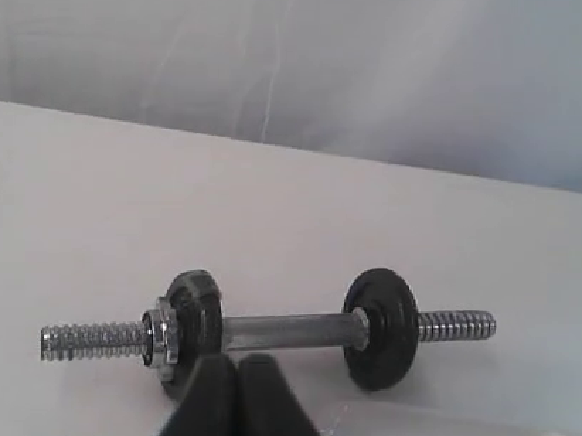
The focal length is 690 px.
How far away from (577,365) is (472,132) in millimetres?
349

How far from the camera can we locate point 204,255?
2.121 feet

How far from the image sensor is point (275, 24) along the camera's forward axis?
79.5cm

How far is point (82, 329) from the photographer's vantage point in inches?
18.17

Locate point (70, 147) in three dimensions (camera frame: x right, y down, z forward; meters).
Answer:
(-0.243, -0.077, 0.749)

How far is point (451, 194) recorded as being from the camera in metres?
0.854

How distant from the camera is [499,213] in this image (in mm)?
843

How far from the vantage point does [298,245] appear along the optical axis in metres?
0.693

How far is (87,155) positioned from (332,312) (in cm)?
32.3

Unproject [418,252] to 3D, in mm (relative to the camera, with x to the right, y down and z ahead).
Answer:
(130, 36, 732)

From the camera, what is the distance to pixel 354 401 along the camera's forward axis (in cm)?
53.9

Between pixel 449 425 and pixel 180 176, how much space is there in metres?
0.375

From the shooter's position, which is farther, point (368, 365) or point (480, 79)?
point (480, 79)

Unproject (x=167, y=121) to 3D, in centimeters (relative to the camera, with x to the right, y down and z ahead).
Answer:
(-15.6, -12.3, 87.4)

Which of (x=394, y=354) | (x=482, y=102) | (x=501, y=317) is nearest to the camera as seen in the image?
(x=394, y=354)

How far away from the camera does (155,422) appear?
18.97 inches

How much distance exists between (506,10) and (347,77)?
0.183 metres

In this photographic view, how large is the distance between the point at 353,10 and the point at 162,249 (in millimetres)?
353

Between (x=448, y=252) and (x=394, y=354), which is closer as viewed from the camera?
(x=394, y=354)

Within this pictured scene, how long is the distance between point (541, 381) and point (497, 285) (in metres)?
0.128

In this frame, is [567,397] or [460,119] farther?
[460,119]

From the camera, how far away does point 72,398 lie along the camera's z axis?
48.1 cm

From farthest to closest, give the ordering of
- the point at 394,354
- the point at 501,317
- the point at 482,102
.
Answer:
the point at 482,102 > the point at 501,317 > the point at 394,354
